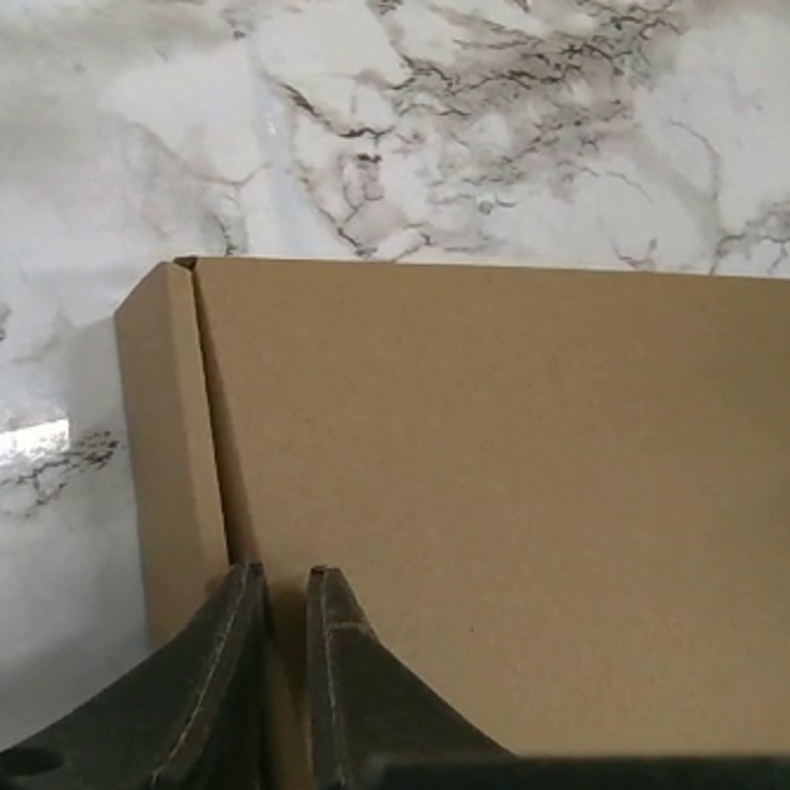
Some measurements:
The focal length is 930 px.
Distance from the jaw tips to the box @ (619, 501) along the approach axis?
Roughly 37 mm.

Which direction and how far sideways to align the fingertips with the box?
67 mm right, roughly.

